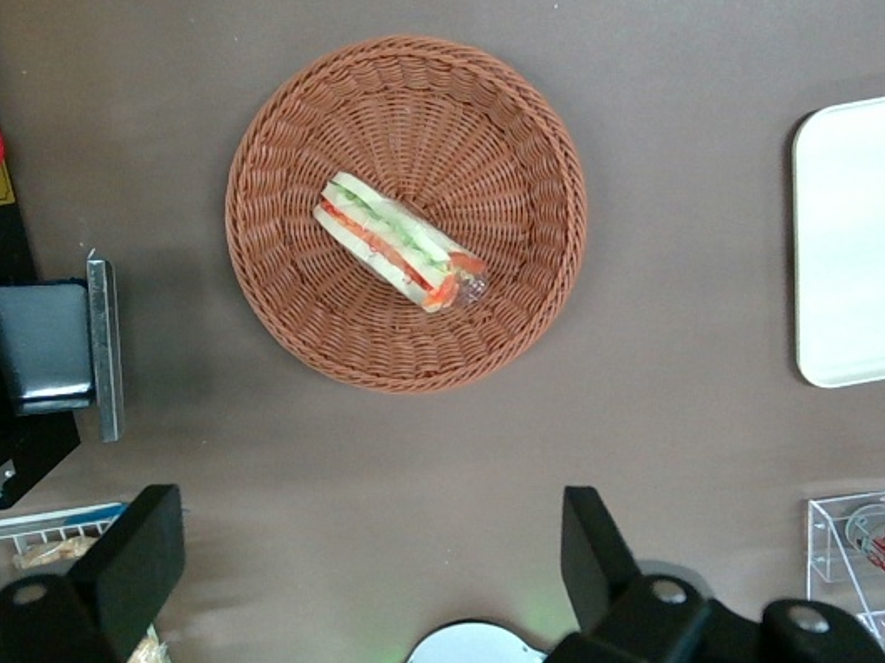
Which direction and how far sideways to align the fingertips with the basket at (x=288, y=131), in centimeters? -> Left by 9.7 cm
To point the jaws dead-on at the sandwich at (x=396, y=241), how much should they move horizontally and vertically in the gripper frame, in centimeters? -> Left by 0.8 cm, up by 3.4 cm
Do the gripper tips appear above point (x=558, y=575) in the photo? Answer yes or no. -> Yes
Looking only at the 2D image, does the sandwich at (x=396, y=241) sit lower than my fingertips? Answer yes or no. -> No
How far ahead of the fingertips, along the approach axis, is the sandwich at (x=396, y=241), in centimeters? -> 33.3 cm
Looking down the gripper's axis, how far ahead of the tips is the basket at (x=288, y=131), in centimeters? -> 38.8 cm
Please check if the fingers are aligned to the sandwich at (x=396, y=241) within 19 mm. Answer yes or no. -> No
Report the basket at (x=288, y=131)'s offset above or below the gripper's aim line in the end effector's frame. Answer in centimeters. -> Up by 11.8 cm
